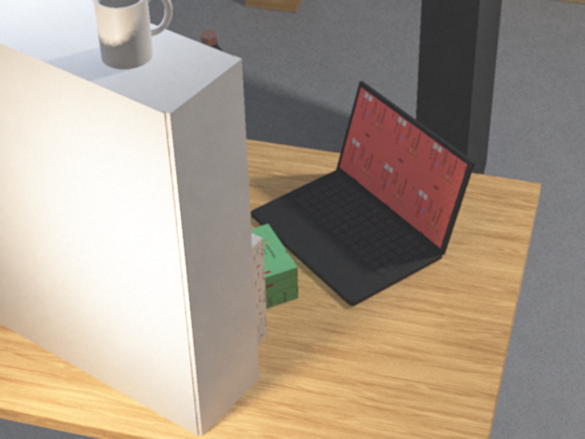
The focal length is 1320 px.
[request] Which is nearer to the camera, would you say: the point at (x=507, y=156) or the laptop at (x=374, y=203)?
[reply] the laptop at (x=374, y=203)
[request] How far is the laptop at (x=374, y=203) to the point at (x=60, y=342)? A rough figure will do. Say it as you would aloud.
[reply] sixty-six centimetres
[request] From the camera's point of view, which is nearer: the point at (x=256, y=45) or the point at (x=324, y=252)?
[reply] the point at (x=324, y=252)
[request] Distance of the point at (x=60, y=342) from the lens? A rough figure will do. Say it as you would aloud.
[reply] two hundred nineteen centimetres
[request] Estimate depth: the point at (x=186, y=398). A rough figure will do. Say it as you would aloud.
[reply] two hundred four centimetres
[request] depth of the point at (x=210, y=406)
A rough figure will do. Say it as you would aloud.
[reply] two hundred eight centimetres
[request] How far is the point at (x=361, y=301) from where the picture was taken? A rough figure will do. Say it as you would aloud.
[reply] two hundred thirty-one centimetres
